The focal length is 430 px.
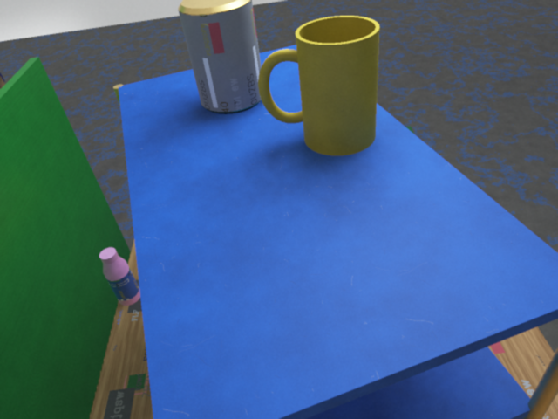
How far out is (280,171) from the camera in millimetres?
382

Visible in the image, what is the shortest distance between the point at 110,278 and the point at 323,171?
0.582 meters

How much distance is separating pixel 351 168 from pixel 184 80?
0.294 m

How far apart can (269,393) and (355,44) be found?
0.822 ft

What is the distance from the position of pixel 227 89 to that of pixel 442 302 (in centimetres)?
30.5

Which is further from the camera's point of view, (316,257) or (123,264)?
(123,264)

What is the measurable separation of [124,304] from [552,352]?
0.759 m

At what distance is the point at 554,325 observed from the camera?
1.527m

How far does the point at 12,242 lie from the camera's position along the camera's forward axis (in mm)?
846

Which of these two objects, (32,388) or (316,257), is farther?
(32,388)

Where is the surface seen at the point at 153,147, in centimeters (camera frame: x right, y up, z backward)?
(-12.6, 6.2, -43.8)

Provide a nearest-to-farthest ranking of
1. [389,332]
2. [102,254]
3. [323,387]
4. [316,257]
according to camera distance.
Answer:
[323,387]
[389,332]
[316,257]
[102,254]

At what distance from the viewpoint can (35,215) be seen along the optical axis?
0.936 metres

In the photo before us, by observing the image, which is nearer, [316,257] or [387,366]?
[387,366]

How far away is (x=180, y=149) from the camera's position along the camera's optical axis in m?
0.430

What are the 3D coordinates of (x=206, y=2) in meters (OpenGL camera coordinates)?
(-0.071, 0.201, -0.422)

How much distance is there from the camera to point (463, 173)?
2233 millimetres

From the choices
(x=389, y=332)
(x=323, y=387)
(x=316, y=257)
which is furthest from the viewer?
(x=316, y=257)

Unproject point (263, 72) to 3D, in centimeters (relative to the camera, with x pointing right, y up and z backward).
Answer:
(-1.3, 11.7, -37.3)

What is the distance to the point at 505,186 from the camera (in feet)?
6.954

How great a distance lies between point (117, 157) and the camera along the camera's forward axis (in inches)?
107.93

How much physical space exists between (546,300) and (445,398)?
148 millimetres

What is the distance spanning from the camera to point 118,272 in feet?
2.643
